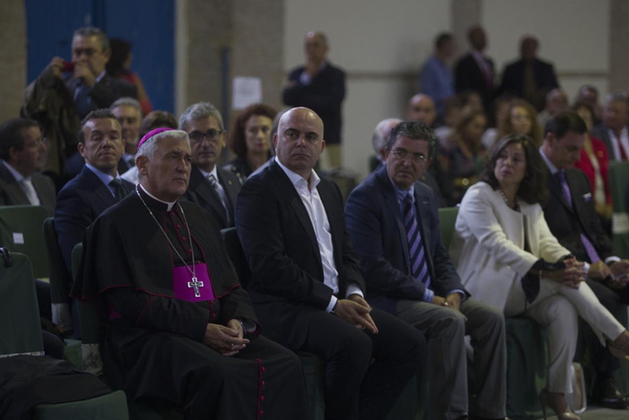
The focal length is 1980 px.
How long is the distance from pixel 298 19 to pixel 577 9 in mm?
6515

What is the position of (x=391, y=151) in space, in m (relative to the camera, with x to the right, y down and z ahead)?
(0.34, -0.26, 8.79)

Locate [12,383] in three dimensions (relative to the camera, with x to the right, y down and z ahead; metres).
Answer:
(-0.94, 0.54, 6.20)

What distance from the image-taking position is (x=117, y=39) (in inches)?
555

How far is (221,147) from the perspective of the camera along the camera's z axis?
9599 mm

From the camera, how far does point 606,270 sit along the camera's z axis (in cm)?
1004

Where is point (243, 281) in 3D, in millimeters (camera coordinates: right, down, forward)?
(-288, 290, 7991)

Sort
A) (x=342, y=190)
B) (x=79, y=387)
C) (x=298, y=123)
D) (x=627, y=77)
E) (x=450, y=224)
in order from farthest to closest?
(x=627, y=77), (x=342, y=190), (x=450, y=224), (x=298, y=123), (x=79, y=387)

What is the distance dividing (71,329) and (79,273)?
98cm

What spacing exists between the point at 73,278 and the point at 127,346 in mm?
501

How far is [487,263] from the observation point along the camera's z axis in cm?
936

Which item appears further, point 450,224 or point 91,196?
point 450,224

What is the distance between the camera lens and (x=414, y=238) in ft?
28.8

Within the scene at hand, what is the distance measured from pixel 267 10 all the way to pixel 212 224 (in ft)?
34.3

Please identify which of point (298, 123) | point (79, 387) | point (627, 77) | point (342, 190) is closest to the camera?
point (79, 387)

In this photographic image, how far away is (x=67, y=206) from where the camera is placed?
7974 millimetres

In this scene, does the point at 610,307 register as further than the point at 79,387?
Yes

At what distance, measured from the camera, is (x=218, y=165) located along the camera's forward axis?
9.75 m

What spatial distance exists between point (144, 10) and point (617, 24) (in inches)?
388

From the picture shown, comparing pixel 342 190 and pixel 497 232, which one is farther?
pixel 342 190

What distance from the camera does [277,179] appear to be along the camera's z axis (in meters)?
7.95

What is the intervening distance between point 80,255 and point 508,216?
3.05 m

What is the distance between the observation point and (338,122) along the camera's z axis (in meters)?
16.7
